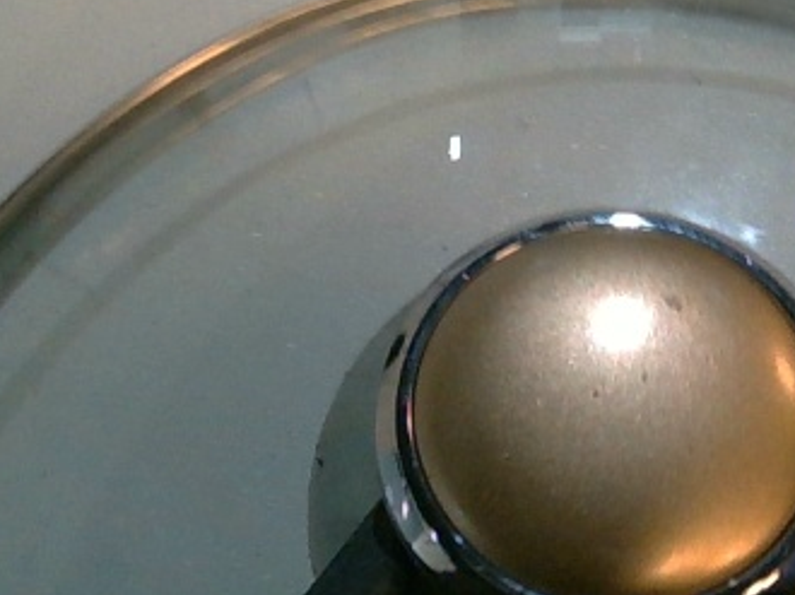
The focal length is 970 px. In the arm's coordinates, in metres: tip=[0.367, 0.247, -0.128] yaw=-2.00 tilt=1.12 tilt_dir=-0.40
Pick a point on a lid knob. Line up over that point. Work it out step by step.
Lid knob: pixel (617, 405)
Spot straight below the gripper: (600, 525)
Offset right in the picture ≈ 0.001 m
Offset up in the picture ≈ 0.002 m
Picture right, in the arm's axes = (cos(yaw), sin(yaw)) = (cos(-2.00), sin(-2.00)) = (-0.416, -0.909)
Picture up, in the arm's axes = (-sin(yaw), cos(yaw)) = (0.909, -0.416)
Move = offset right × picture right + offset up × picture up = 0.001 × (-0.416, -0.909) + 0.002 × (0.909, -0.416) = (0.001, -0.002) m
New position = tip + move = (0.367, 0.247) + (0.001, -0.002) = (0.368, 0.245) m
Distance to move = √(0.001² + (-0.002)²) = 0.002 m
Lined up before moving (within 0.02 m)? 0.002 < 0.02, so yes
